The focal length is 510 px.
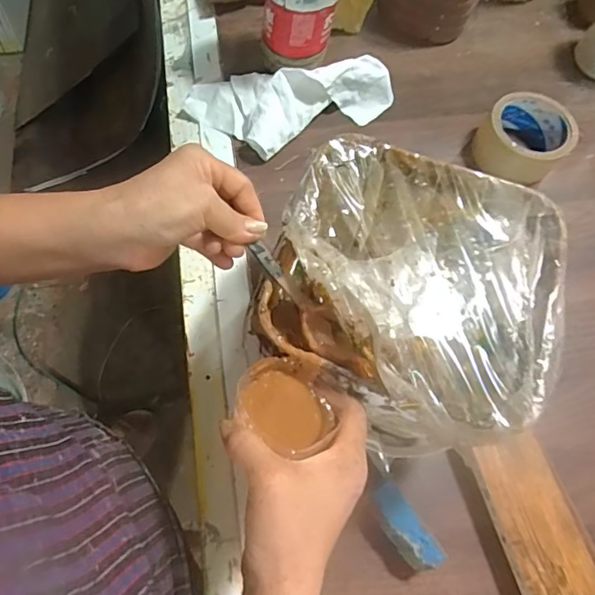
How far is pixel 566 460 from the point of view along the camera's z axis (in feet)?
1.81

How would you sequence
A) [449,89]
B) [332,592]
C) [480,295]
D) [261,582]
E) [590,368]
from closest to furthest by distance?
1. [261,582]
2. [480,295]
3. [332,592]
4. [590,368]
5. [449,89]

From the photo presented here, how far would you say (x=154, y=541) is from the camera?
0.39 meters

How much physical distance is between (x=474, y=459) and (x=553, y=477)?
6.8 cm

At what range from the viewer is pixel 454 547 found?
511 millimetres

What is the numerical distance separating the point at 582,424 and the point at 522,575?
6.44 inches

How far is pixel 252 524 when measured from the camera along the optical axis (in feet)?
1.00

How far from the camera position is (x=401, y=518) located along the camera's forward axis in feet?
1.56

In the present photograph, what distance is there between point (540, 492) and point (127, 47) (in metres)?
1.32

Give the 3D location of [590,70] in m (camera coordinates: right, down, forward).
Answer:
(0.388, -0.314, 0.738)

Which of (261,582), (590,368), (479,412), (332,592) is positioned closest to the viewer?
(261,582)

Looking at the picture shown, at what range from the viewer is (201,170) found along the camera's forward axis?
338 mm

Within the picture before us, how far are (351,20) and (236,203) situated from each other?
0.46 m

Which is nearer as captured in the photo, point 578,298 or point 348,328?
point 348,328

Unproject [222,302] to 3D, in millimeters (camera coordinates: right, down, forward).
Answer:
(-88, 2, 564)

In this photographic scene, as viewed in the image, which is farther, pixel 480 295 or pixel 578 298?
pixel 578 298

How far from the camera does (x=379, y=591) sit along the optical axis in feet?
1.61

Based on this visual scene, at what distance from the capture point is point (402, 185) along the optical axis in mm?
419

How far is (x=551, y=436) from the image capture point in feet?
1.84

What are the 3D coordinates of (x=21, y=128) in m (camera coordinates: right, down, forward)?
(-0.946, -0.580, 1.571)

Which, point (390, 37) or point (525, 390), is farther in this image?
point (390, 37)

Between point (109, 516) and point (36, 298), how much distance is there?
1.29m

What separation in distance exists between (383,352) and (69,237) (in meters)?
0.21
